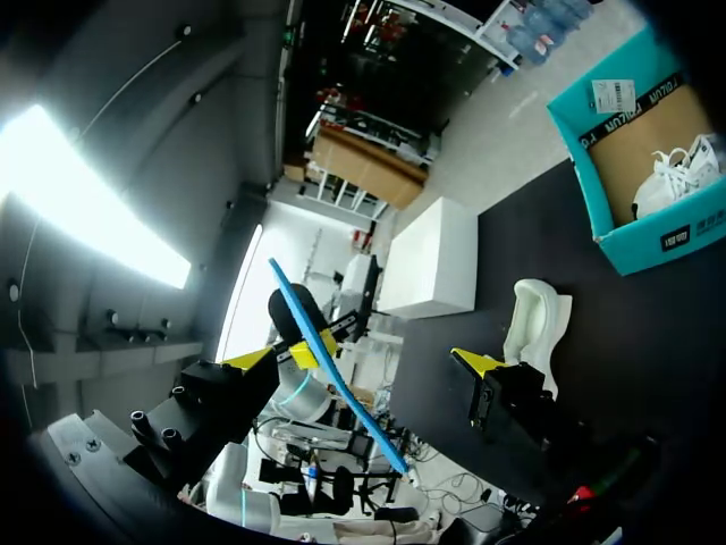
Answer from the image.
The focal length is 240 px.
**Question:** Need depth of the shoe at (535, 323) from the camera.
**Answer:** Looks like 34.4 centimeters.

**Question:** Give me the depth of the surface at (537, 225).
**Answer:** 44.1 centimeters, roughly.

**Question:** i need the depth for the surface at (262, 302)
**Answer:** I'd say 470.3 centimeters.

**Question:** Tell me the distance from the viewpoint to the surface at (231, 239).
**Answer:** Around 468.0 centimeters.

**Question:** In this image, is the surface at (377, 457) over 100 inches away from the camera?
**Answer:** no

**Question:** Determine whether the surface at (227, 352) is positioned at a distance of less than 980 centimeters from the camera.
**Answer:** yes

